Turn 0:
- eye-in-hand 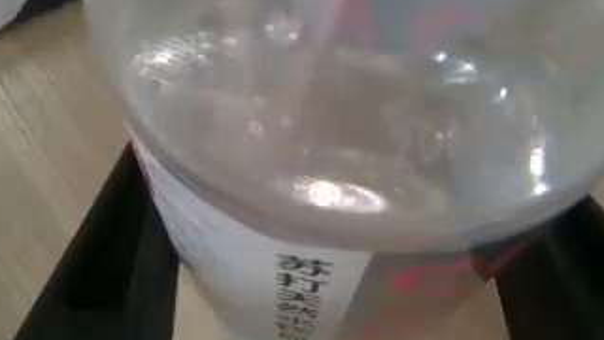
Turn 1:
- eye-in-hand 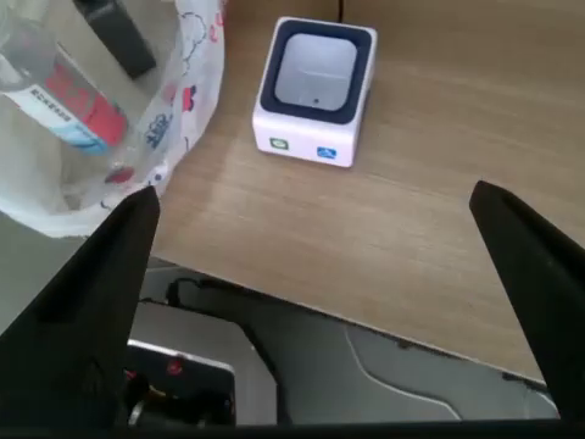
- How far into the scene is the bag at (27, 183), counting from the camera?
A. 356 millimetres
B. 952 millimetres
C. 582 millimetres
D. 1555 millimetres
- A.
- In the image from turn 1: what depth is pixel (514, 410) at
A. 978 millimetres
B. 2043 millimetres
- A.
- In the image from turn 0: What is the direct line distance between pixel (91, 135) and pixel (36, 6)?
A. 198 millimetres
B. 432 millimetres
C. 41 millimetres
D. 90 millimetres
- D.
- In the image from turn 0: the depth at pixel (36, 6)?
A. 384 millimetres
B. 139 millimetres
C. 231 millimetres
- A.
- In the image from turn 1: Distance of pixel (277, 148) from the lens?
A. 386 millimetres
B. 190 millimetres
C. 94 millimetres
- A.
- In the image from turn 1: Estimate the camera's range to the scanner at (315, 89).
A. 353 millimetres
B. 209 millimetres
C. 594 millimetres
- A.
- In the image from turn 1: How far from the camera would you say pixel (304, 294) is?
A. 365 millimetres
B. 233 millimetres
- A.
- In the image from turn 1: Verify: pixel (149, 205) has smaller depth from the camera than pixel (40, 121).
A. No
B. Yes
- B.
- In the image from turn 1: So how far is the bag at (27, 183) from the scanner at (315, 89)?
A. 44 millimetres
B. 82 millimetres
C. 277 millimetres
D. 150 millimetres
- C.
